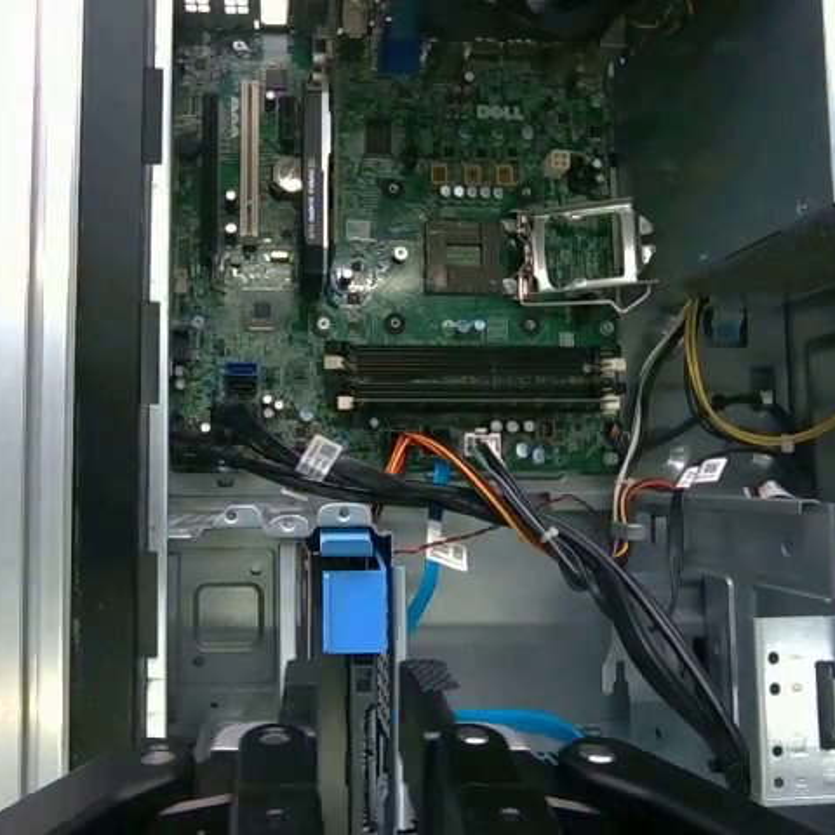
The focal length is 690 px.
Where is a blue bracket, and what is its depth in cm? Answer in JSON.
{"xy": [354, 573], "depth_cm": 22.3}
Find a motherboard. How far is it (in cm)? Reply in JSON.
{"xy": [354, 173], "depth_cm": 37.8}
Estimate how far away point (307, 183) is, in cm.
30.4
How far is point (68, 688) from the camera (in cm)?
19.8
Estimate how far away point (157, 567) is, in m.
0.207
